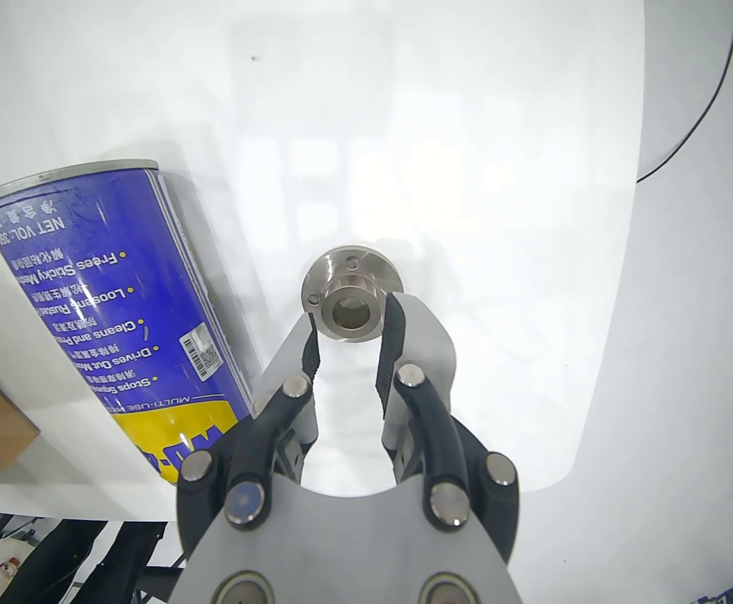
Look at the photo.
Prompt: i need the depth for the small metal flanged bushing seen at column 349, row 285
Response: The depth is 5.1 in.

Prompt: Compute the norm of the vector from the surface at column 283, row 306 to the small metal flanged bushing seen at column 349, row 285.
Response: Roughly 2.1 in in a straight line.

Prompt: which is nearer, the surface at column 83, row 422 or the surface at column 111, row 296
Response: Should be the surface at column 111, row 296.

